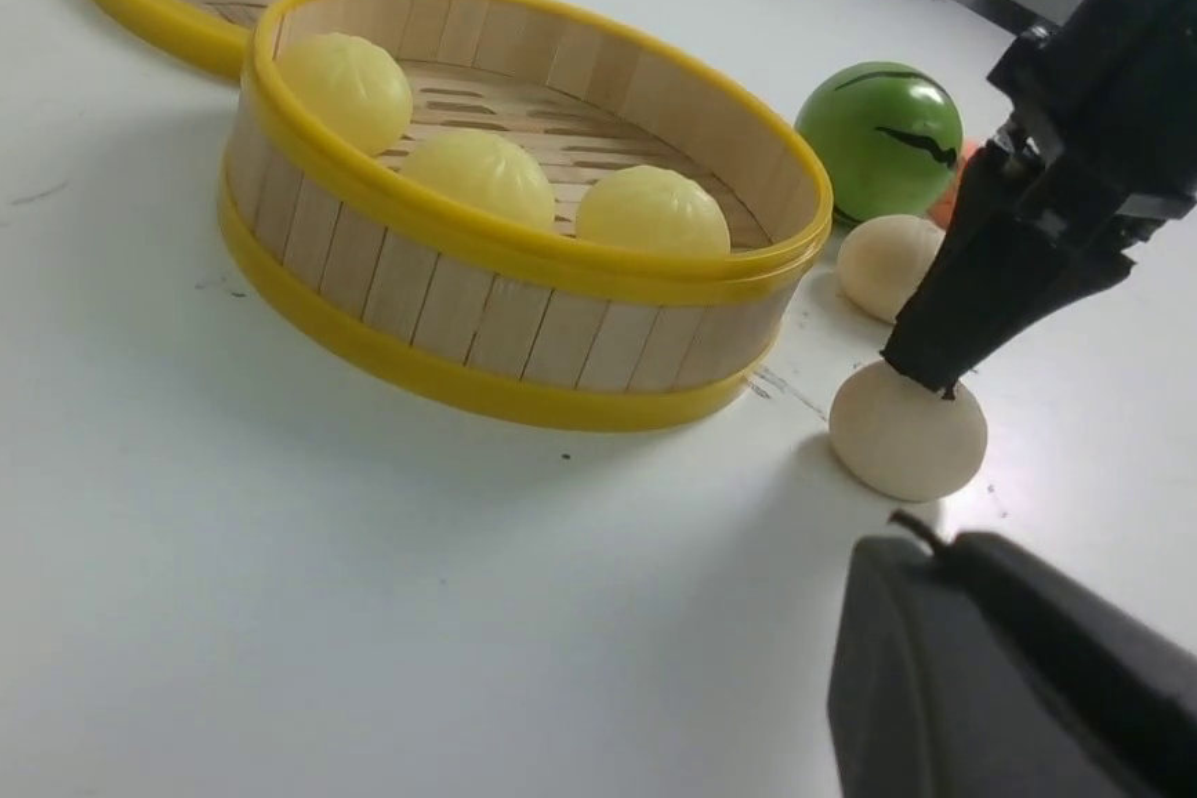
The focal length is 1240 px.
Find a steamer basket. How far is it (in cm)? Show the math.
Position in the image: (544, 330)
Opposite edges: (237, 114), (790, 299)
Size in pixels = sqrt((790 - 237)^2 + (299 - 114)^2) = 583 px
Physical size ≈ 19.9 cm
Distance from the camera = focal length * physical size / size in pixels = 1240 * 19.9 / 583 = 42.3 cm
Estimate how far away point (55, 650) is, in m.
0.286
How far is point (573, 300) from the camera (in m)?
0.380
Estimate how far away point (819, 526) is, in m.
0.402
